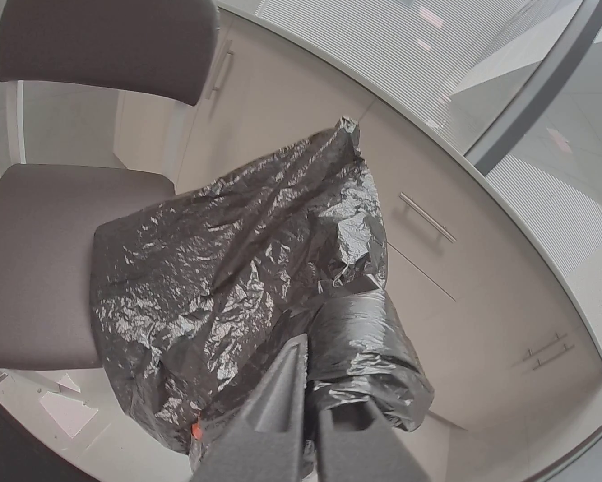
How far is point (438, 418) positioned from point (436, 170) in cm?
117.6

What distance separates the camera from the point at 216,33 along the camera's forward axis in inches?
11.39

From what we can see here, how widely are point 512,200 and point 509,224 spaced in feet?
1.649

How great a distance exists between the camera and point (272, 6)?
652 mm

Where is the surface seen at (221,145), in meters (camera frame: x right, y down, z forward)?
(-0.209, -0.246, 0.559)

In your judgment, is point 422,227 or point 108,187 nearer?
point 108,187

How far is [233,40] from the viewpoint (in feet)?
1.329

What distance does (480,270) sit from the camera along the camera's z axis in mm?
440

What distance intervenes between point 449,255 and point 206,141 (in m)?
0.665

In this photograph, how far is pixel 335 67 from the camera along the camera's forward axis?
0.365 m

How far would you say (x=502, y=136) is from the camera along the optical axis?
591 mm

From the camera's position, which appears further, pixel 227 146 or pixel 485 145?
pixel 485 145

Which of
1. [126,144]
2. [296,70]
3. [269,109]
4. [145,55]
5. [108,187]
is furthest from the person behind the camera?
[126,144]

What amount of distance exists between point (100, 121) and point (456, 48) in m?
1.331

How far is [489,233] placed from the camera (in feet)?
1.297

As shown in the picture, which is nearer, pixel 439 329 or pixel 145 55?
pixel 145 55

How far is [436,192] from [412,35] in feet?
2.141

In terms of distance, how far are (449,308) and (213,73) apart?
0.828 metres

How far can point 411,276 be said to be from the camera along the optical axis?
0.520 metres

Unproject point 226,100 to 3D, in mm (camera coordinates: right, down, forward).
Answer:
(-183, -336, 489)

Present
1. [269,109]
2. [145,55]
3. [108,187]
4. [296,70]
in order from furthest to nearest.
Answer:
[269,109], [296,70], [108,187], [145,55]

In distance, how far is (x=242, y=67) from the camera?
432 mm

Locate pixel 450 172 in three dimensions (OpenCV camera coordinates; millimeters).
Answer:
(280, -125, 378)
